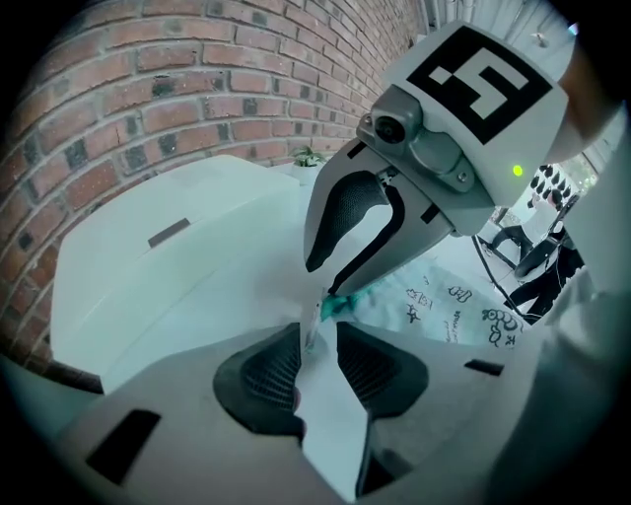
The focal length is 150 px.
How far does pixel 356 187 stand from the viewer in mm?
122

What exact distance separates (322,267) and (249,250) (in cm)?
9.0

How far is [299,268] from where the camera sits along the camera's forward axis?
162 millimetres

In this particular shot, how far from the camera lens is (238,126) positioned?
0.868 ft

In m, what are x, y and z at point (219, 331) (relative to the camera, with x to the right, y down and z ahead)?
(-0.082, 0.068, 0.105)

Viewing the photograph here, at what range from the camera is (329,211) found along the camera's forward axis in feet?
0.417

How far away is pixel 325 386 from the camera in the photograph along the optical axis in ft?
0.290

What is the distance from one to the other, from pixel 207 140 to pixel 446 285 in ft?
1.580

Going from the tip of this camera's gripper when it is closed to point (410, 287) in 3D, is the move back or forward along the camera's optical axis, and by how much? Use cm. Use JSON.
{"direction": "forward", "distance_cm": 2.9}

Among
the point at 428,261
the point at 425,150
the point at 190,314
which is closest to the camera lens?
the point at 425,150

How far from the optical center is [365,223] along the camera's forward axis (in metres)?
0.240

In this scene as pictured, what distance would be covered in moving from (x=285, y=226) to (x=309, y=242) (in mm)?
87

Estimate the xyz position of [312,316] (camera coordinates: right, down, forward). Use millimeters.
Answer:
(-4, 58, 128)

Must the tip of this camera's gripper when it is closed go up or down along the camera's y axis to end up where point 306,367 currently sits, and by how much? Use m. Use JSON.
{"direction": "down", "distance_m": 0.035}

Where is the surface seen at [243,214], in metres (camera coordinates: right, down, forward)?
(-0.077, -0.039, 0.145)

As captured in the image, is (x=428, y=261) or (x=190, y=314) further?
(x=428, y=261)

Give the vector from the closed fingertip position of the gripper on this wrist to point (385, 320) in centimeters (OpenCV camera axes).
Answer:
(5.0, 0.4, 0.3)

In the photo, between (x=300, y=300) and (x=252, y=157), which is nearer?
(x=300, y=300)

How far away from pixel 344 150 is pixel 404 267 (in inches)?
5.42

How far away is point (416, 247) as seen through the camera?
0.332ft

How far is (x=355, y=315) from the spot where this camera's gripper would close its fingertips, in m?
0.031

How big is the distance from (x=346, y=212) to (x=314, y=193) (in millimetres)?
34

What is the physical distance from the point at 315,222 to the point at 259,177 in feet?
0.393

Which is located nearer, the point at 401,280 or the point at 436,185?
the point at 436,185

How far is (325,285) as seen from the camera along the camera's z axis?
15.1 cm

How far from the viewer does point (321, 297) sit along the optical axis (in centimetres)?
14.1

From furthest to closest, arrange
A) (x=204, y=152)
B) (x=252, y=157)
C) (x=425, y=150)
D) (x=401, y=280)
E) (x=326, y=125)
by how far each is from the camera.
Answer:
(x=326, y=125) > (x=252, y=157) > (x=204, y=152) > (x=401, y=280) > (x=425, y=150)
